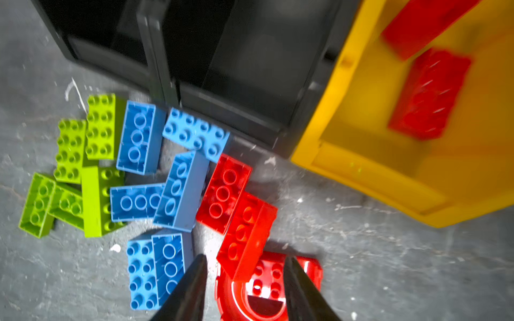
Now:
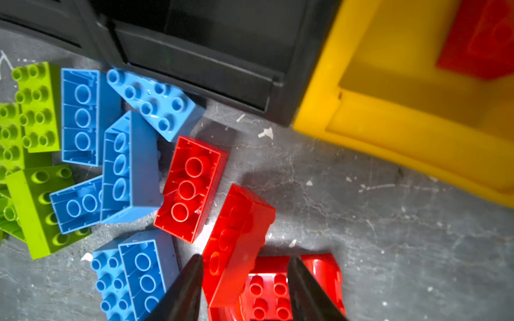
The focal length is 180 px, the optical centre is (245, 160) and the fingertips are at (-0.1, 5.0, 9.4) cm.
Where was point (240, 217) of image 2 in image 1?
[253, 216]
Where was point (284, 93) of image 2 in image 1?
[286, 139]
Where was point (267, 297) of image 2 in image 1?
[266, 279]
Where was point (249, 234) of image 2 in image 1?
[260, 228]
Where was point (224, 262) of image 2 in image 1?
[241, 249]
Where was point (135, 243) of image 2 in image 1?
[165, 235]
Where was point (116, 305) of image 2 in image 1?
[142, 287]
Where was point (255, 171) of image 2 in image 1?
[260, 188]
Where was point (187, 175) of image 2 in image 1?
[223, 183]
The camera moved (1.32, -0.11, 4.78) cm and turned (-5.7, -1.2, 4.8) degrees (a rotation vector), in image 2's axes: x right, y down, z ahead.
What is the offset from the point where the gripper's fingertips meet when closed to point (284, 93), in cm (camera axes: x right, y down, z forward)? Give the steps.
Same point in image 1: (286, 139)
Lens distortion: small
Without the rotation = (286, 139) rotated by (5.7, 1.2, -4.8) degrees = (288, 117)
Parallax in y = 117 - 93 = 24 px
Pixels from centre = 117 - 160 = -43 px
Depth = (focal length * move down - pixels from centre * move ahead) / parallax = (180 * (-0.11) - (-43) * 4.78) / 24 = (-19.8 - (-205.54)) / 24 = 185.74 / 24 = 7.7 cm
Right of the camera ~ 1.7 cm
Down from the camera ~ -2.7 cm
From the fingertips = (right, down, depth) - fingertips = (1.7, -2.7, 7.7) - (-0.1, 5.0, 9.4) = (1.8, -7.7, -1.7) cm
Between the fingers? no
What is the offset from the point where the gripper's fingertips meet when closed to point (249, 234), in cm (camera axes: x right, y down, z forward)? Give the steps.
Same point in image 1: (260, 228)
Lens distortion: small, but non-square pixels can throw off triangulation
Depth by eye ~ 10.6 cm
Right of the camera ~ 0.2 cm
Down from the camera ~ 4.1 cm
From the fingertips = (right, down, depth) - fingertips = (0.2, 4.1, 10.6) - (-0.1, 5.0, 9.4) = (0.3, -0.9, 1.2) cm
Between the fingers? maybe
